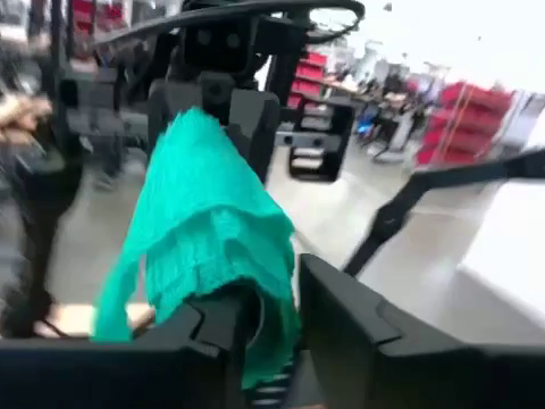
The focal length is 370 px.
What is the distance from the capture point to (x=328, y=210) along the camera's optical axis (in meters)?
3.655

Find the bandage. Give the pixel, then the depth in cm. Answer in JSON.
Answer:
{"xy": [210, 217], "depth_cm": 9.9}

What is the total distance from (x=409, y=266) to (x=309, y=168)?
303.2 cm

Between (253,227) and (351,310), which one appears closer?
(351,310)

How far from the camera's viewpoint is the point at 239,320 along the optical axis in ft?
0.222

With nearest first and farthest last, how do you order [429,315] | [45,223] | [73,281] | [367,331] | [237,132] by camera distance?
[367,331] → [237,132] → [45,223] → [73,281] → [429,315]

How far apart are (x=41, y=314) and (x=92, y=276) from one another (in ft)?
5.262

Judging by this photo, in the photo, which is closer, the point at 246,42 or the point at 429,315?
the point at 246,42

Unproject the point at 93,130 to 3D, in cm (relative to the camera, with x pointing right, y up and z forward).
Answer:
(-10.3, 4.3, 20.2)

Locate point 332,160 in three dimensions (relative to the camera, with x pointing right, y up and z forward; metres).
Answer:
(0.038, 0.028, 0.242)

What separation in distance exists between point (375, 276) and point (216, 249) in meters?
2.822

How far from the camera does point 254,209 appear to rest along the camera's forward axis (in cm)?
10.2

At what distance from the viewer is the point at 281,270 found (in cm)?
9.7

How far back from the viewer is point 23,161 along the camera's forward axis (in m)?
0.424

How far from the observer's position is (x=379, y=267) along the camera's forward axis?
9.519ft

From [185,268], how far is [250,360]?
0.028 metres

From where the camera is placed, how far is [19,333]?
1.882 ft

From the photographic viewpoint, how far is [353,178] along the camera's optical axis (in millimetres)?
4761
